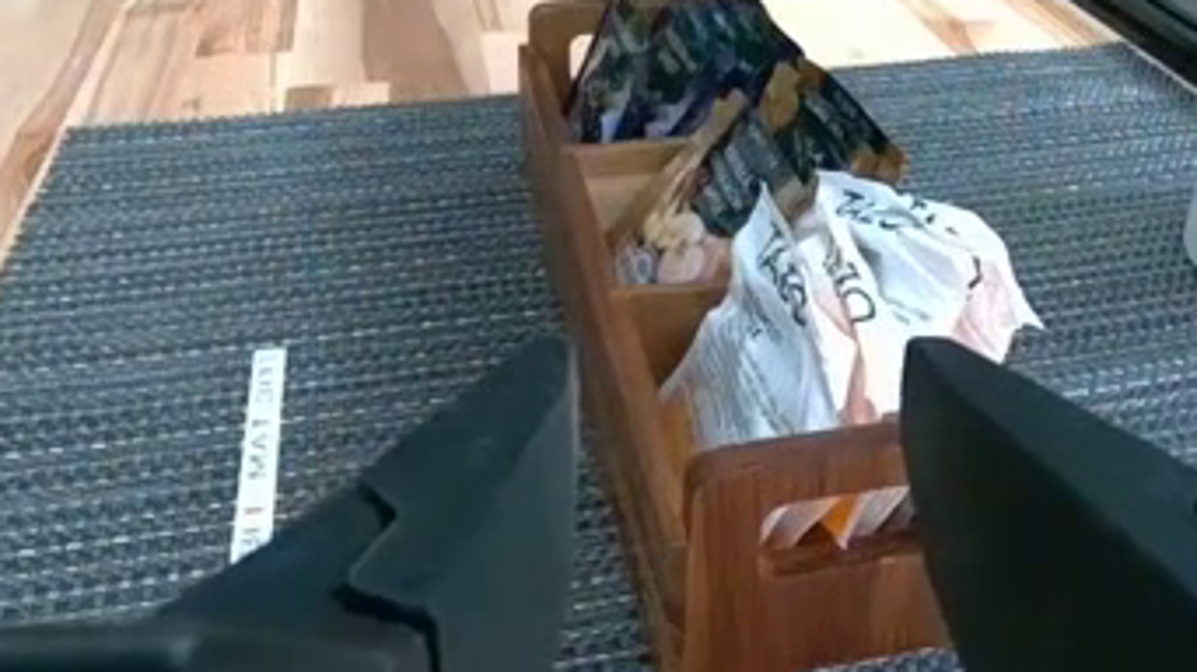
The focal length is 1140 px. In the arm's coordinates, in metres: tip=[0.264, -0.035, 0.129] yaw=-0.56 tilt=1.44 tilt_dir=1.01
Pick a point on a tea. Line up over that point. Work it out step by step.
Tea: pixel (743, 131)
Going straight down, the gripper lands: below the image
Offset right in the image: about 0.017 m
Offset up in the image: about 0.215 m
Image right, in the arm's axes = (cos(yaw), sin(yaw)) = (cos(-0.56), sin(-0.56)) = (0.847, -0.531)
Image up, in the arm's axes = (-sin(yaw), cos(yaw)) = (0.531, 0.847)
Move = offset right * image right + offset up * image up = 0.017 * (0.847, -0.531) + 0.215 * (0.531, 0.847) = (0.129, 0.173) m
New position = tip + move = (0.264, -0.035) + (0.129, 0.173) = (0.393, 0.138) m
Length of the move = sqrt(0.129^2 + 0.173^2) = 0.216 m
Lined up already (within 0.02 m)? 0.216 >= 0.02, so no
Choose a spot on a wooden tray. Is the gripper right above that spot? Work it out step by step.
Wooden tray: pixel (715, 519)
Going straight down, the gripper lands: below the image
Offset right in the image: about 0.003 m
Offset up in the image: about 0.076 m
Image right, in the arm's axes = (cos(yaw), sin(yaw)) = (cos(-0.56), sin(-0.56)) = (0.847, -0.531)
Image up, in the arm's axes = (-sin(yaw), cos(yaw)) = (0.531, 0.847)
Move = offset right * image right + offset up * image up = 0.003 * (0.847, -0.531) + 0.076 * (0.531, 0.847) = (0.043, 0.063) m
New position = tip + move = (0.264, -0.035) + (0.043, 0.063) = (0.307, 0.028) m
Length of the move = sqrt(0.043^2 + 0.063^2) = 0.076 m
Lined up (within 0.02 m)? 0.076 >= 0.02, so no
